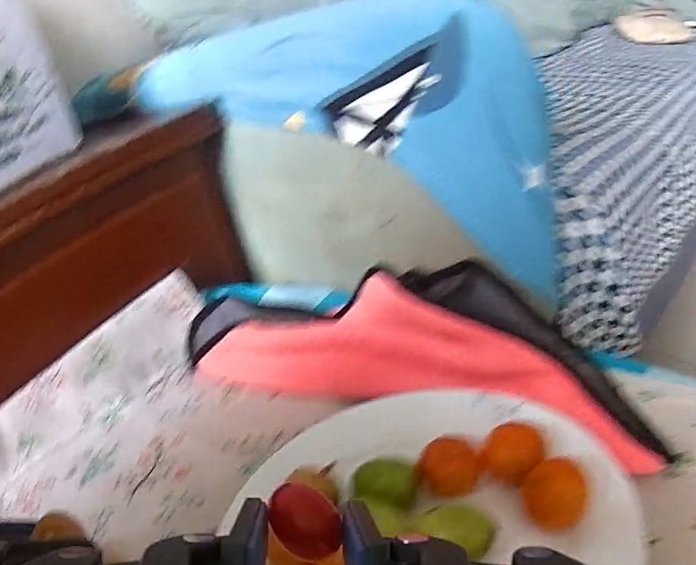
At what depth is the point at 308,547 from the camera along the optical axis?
0.408 ft

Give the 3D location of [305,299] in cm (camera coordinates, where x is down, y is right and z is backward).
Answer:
(1.5, -3.9, -50.9)

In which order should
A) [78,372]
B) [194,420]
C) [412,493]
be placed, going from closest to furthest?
[412,493], [194,420], [78,372]

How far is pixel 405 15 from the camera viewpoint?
344 millimetres

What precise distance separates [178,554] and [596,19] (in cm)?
167.5

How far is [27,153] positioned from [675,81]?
99.8cm

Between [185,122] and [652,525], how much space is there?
467 mm

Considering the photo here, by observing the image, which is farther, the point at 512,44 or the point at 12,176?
the point at 12,176

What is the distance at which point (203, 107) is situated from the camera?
0.50 m

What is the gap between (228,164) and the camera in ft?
1.76

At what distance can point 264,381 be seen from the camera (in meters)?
0.39

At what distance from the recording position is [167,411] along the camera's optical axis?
1.285 ft

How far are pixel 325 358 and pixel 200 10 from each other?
2.007 feet

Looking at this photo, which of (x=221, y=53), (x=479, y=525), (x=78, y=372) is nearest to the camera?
(x=479, y=525)

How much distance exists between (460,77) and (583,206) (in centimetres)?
16.3

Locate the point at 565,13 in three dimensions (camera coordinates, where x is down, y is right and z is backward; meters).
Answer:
(-0.693, 0.547, -1.236)

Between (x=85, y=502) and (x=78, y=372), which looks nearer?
(x=85, y=502)

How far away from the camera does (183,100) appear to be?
53.1 centimetres

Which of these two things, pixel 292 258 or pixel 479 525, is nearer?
pixel 479 525

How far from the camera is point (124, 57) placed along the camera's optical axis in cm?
78.3

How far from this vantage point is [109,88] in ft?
2.06

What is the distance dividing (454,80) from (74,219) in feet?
1.02

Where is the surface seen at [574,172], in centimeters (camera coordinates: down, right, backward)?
(-10.5, 20.4, -47.8)
